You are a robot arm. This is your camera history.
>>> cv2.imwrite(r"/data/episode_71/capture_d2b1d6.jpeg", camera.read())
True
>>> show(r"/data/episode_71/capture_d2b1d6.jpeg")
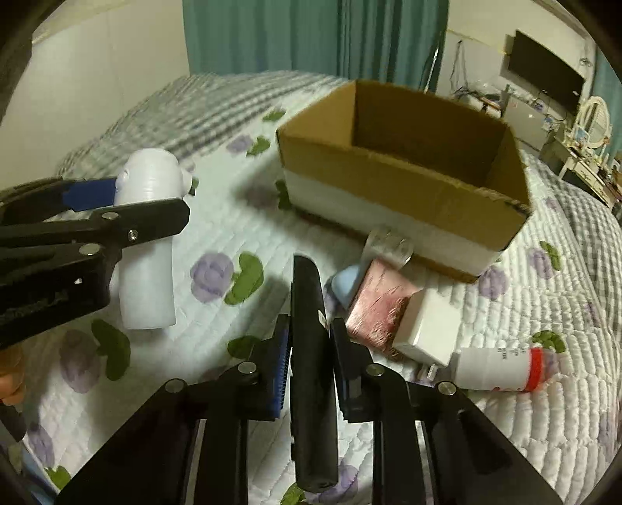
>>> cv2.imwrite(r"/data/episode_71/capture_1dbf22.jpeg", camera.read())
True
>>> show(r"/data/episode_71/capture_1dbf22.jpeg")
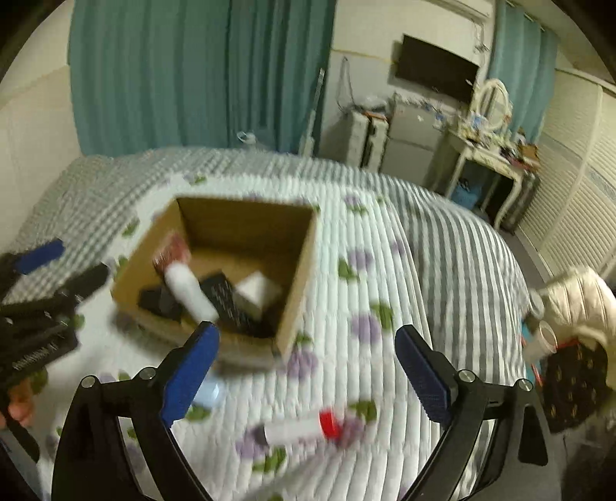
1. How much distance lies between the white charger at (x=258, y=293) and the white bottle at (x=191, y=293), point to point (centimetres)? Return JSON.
{"result_cm": 9.4}
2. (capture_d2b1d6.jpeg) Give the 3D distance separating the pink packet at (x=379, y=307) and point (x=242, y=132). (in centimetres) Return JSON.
{"result_cm": 31.6}
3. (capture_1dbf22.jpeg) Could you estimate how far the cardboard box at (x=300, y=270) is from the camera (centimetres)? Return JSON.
{"result_cm": 24.3}
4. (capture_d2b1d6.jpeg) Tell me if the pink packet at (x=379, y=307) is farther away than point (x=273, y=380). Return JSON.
{"result": true}
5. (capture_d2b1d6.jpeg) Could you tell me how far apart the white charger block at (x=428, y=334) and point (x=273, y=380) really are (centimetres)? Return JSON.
{"result_cm": 13.3}
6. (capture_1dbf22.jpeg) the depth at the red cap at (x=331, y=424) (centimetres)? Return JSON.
{"result_cm": 19.3}
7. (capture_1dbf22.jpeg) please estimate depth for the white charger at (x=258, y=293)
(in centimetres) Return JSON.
{"result_cm": 29.4}
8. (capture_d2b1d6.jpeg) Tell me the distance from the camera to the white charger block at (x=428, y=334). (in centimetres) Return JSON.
{"result_cm": 16.0}
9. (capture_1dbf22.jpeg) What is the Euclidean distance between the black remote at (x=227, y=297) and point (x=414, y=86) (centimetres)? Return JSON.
{"result_cm": 213.4}
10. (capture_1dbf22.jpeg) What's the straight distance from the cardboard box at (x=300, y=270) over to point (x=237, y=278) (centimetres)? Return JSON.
{"result_cm": 14.5}
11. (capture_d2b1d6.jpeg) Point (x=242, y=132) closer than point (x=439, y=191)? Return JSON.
{"result": false}
